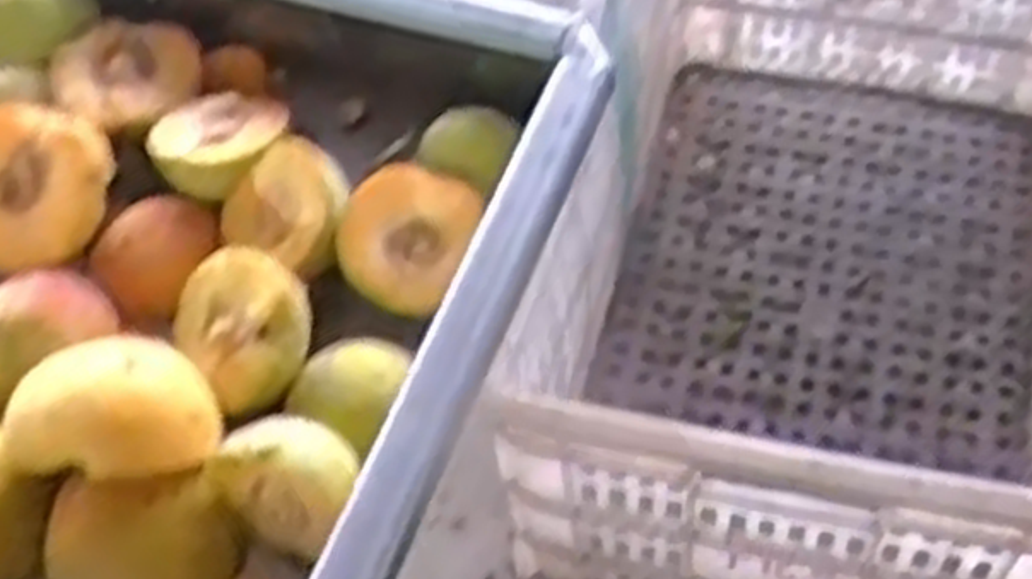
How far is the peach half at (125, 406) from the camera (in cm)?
44.4
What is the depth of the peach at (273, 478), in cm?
44.3
